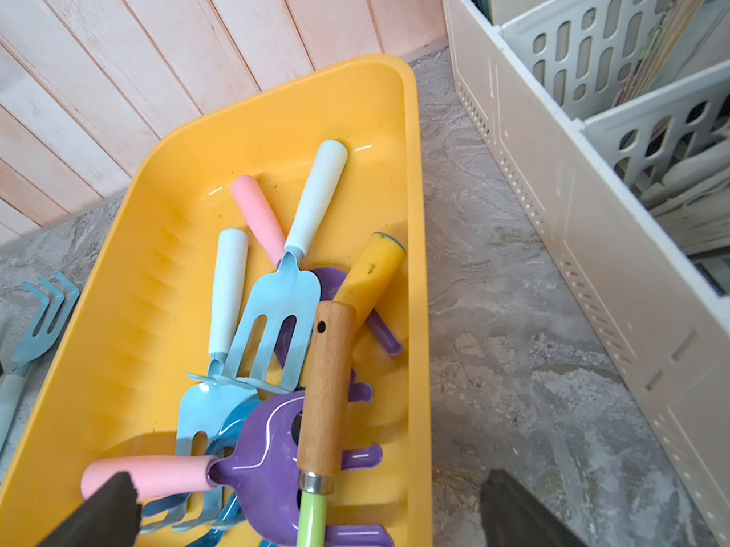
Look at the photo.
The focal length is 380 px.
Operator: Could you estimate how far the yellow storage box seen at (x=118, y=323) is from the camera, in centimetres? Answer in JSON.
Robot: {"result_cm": 27.6}
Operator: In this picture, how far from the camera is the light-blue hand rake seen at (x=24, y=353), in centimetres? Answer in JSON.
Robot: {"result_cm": 37.1}
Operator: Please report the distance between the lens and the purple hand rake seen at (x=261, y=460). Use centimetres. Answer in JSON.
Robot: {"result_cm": 20.4}
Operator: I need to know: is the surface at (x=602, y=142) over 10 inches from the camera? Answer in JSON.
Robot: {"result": false}
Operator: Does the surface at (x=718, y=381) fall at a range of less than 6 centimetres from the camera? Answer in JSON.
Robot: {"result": false}
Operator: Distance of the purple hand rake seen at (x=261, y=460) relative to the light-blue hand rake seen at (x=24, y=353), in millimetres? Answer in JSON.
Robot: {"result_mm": 358}
